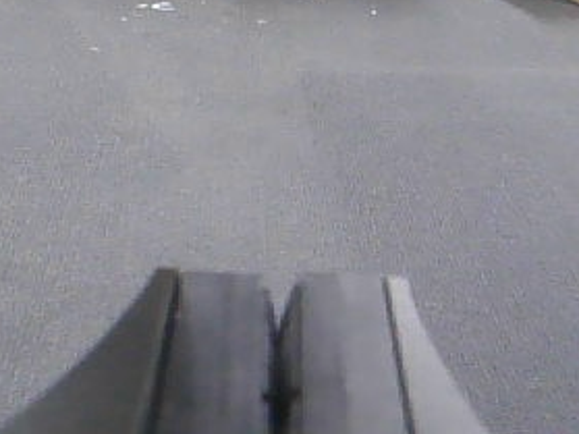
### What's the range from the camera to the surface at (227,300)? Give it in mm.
111

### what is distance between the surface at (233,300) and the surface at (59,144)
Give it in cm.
40.1

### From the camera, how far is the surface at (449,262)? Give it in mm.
421

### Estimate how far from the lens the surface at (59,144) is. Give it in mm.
495

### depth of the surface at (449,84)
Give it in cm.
61.1

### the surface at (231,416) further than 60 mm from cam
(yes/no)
yes

